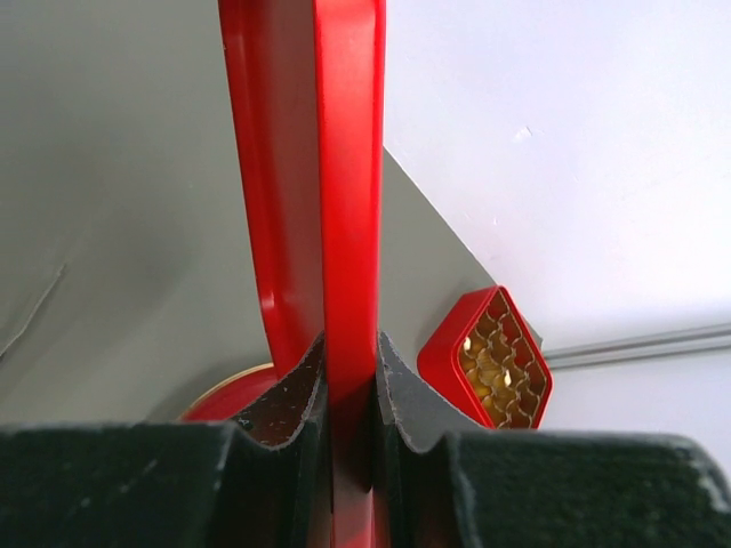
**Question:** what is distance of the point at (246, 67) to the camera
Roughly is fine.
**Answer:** 0.22 m

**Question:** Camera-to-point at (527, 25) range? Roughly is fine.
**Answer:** 0.47 m

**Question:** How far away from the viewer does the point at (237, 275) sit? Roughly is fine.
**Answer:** 0.41 m

